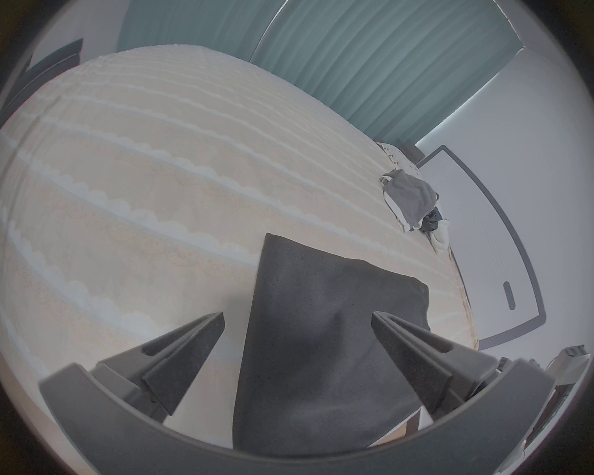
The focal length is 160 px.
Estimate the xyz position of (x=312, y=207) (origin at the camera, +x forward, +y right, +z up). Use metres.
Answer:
(0.225, 0.024, 0.044)

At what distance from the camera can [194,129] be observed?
0.174m

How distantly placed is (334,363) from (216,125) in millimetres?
330

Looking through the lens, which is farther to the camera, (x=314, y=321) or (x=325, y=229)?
(x=325, y=229)

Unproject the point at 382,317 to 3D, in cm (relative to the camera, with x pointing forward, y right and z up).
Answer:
(8.0, 5.0, -4.6)

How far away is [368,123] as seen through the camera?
1.258m

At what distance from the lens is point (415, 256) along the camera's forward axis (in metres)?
0.379

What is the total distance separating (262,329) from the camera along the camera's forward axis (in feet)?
0.334

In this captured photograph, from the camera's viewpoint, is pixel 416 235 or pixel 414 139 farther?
pixel 414 139

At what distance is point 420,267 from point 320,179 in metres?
0.361

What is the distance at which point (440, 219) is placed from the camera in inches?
20.80

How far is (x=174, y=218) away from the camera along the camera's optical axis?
118 millimetres

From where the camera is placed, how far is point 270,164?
8.69 inches

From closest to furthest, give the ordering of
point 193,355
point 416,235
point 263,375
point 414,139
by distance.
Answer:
point 193,355
point 263,375
point 416,235
point 414,139

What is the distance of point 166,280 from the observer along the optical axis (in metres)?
0.095

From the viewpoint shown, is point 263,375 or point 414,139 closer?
point 263,375

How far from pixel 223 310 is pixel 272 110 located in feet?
1.434

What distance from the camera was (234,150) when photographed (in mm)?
195

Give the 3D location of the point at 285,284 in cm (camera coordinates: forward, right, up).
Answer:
(12.6, -0.8, -3.8)

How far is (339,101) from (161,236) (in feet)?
5.372

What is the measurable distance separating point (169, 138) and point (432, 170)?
5.437ft

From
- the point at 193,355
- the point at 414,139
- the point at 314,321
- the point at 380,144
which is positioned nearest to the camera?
the point at 193,355

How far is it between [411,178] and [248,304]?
1.939ft
